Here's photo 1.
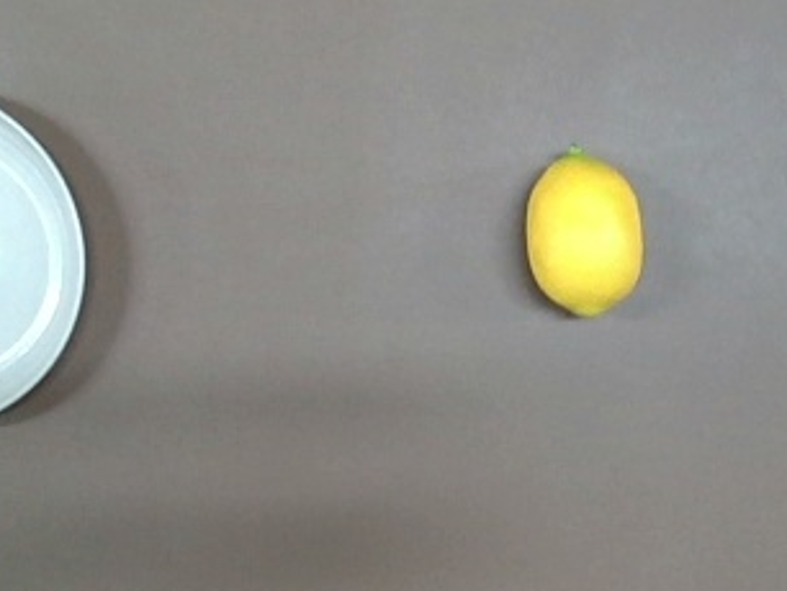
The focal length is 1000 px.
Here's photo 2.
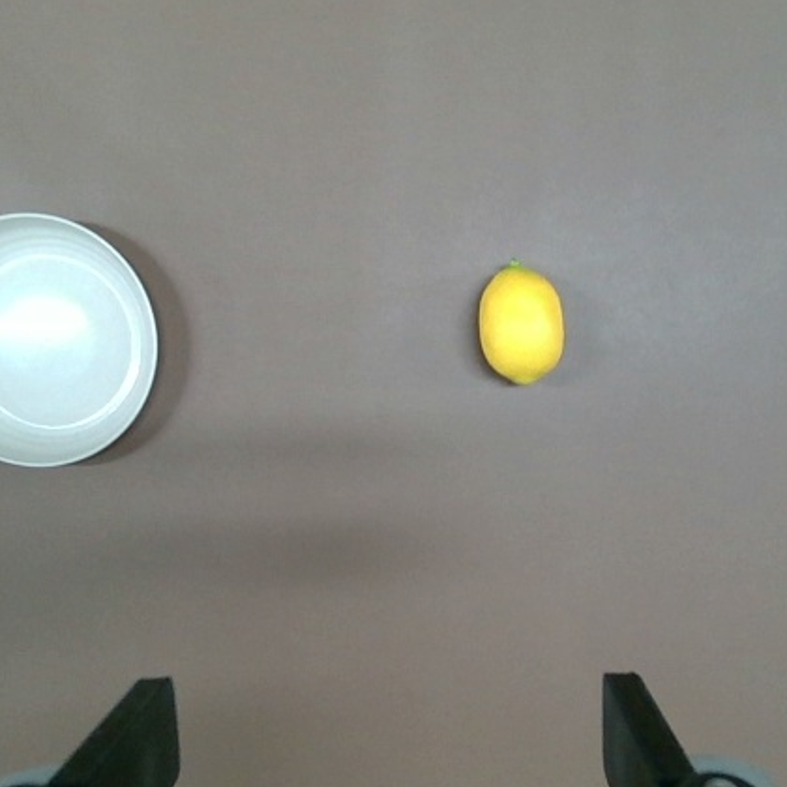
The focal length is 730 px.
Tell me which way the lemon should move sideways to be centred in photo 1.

left

